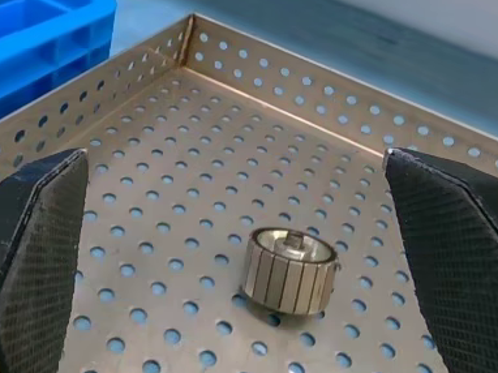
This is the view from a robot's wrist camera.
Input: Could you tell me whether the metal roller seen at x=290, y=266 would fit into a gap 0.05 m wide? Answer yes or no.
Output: yes
